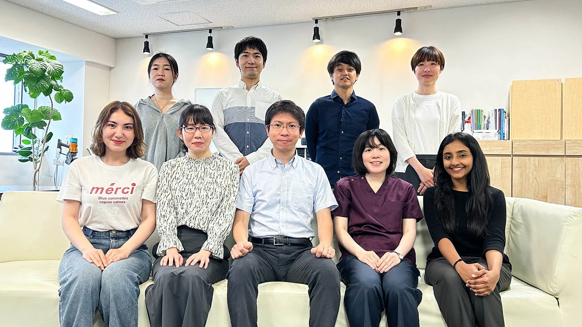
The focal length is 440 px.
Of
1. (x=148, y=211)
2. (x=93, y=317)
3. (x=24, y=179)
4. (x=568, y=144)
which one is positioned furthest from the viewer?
(x=24, y=179)

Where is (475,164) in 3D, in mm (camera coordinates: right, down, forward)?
(890, 4, 2122)

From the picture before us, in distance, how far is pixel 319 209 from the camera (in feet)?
7.06

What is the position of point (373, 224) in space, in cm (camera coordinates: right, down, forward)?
(40, 30, 213)

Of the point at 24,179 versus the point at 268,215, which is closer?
the point at 268,215

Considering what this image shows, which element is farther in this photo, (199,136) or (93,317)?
(199,136)

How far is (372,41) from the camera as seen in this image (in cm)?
539

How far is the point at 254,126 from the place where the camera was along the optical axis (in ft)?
9.06

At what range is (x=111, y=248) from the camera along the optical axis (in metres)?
2.03

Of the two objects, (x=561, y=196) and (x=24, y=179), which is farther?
(x=24, y=179)

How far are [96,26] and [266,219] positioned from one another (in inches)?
200

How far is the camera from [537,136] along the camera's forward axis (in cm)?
441

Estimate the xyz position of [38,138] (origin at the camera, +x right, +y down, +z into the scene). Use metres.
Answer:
(-3.31, -0.32, 5.66)

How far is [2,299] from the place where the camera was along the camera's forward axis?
187cm

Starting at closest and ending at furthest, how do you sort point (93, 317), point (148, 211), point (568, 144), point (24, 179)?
point (93, 317), point (148, 211), point (568, 144), point (24, 179)

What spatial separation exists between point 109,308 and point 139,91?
17.1ft

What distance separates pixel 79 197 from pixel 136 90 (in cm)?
481

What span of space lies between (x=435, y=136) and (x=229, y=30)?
4.03 m

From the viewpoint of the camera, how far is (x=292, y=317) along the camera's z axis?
1849mm

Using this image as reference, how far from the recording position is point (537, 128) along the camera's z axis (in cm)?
441

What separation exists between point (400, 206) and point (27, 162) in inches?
223

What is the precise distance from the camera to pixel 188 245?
2.06 m

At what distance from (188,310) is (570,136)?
4.13 meters
